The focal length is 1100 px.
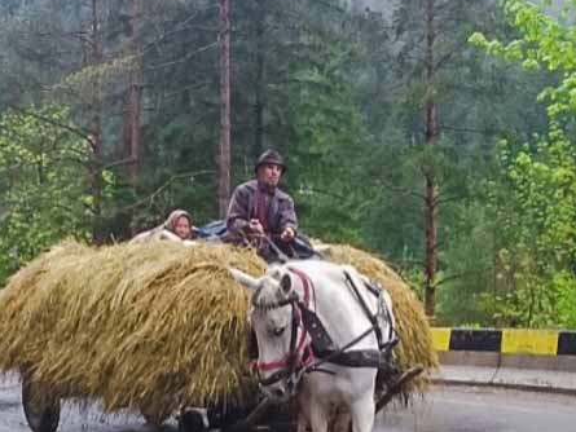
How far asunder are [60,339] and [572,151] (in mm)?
14195

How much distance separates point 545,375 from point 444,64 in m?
15.7

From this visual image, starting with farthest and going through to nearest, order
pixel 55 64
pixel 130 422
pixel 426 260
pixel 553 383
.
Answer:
1. pixel 55 64
2. pixel 426 260
3. pixel 553 383
4. pixel 130 422

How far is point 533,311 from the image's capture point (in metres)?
19.8

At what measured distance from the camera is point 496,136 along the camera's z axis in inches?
1166

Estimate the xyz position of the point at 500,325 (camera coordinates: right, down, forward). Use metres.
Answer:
(4.05, 2.08, 20.82)

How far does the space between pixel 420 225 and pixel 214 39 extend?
36.7ft

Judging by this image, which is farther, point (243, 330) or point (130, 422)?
point (130, 422)

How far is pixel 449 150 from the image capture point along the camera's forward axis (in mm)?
28928

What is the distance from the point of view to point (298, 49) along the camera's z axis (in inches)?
1187

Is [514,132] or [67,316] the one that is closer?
[67,316]

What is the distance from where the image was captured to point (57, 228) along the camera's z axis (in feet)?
99.5

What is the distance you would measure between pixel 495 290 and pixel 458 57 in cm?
772

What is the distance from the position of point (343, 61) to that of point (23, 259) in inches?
408

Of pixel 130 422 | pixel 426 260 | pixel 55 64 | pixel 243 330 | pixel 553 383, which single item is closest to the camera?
pixel 243 330

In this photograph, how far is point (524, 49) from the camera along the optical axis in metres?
17.4

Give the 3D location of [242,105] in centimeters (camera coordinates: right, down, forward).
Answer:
(-122, -298, 3018)

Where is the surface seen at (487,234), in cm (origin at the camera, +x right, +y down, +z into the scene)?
(553, 52, 3043)

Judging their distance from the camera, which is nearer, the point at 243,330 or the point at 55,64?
the point at 243,330

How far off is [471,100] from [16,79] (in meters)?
17.2

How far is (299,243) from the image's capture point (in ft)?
29.9

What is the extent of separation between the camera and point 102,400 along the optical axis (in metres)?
8.55

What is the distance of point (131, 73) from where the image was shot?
91.8ft
